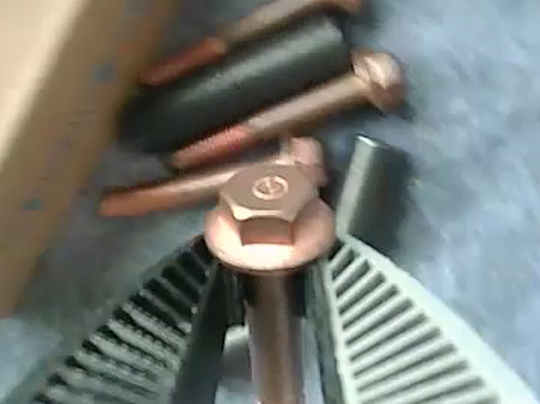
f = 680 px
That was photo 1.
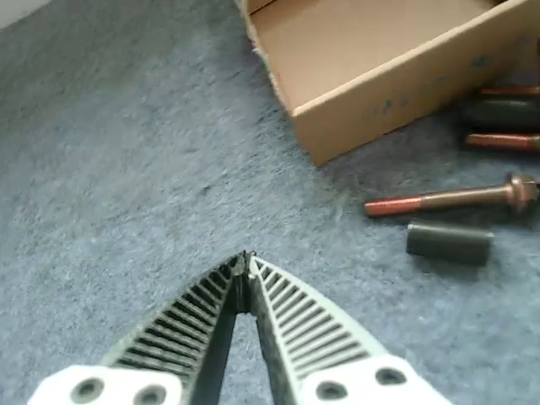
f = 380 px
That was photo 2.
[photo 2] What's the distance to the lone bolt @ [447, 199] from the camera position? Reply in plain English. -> I'd estimate 18.1 centimeters.
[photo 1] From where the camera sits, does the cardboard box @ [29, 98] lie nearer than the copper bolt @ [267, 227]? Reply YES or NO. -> NO
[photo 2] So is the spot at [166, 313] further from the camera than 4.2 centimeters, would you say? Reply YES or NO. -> YES
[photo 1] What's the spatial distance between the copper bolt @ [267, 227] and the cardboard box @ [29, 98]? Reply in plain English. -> Best guess: 8.5 centimeters.
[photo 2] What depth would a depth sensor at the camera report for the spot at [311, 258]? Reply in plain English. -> It's about 20.3 centimeters away.
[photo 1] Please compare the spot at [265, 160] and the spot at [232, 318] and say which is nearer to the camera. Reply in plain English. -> The closer one is the spot at [232, 318].
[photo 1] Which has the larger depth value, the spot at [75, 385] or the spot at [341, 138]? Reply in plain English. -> The spot at [341, 138], it's more distant.
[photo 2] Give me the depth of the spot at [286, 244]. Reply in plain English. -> I'd estimate 21.1 centimeters.
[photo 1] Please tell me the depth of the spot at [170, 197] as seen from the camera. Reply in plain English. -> Roughly 21.0 centimeters.
